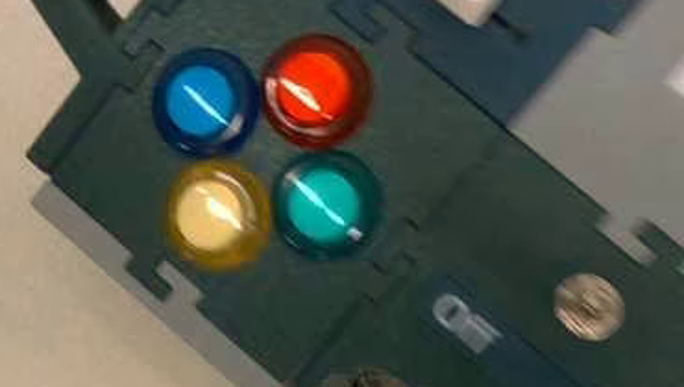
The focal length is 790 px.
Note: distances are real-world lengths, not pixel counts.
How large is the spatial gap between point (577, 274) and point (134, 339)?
190 millimetres

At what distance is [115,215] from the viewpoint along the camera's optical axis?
0.236 metres

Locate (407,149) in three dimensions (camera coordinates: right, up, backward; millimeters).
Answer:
(18, 12, -226)

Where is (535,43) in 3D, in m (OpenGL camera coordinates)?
(0.053, 0.041, -0.223)

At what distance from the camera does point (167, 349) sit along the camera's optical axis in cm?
32.4

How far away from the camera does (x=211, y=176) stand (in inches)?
8.97

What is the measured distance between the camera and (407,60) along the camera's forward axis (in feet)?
0.743

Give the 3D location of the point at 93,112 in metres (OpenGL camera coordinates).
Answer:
(-0.075, 0.024, -0.237)

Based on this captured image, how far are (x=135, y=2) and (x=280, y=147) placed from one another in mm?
63

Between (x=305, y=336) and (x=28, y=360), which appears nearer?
(x=305, y=336)

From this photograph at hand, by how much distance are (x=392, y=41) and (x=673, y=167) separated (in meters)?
0.084

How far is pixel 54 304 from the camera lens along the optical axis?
1.081 ft

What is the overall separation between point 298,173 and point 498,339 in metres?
0.073

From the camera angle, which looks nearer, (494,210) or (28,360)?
(494,210)

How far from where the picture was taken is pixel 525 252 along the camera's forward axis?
22.1 cm

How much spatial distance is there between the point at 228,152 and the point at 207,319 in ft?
0.163

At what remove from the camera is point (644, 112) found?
21.9 cm

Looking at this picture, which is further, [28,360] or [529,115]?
[28,360]

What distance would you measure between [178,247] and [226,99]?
4.6 cm

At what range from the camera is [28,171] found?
332 mm

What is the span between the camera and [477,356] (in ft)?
0.726
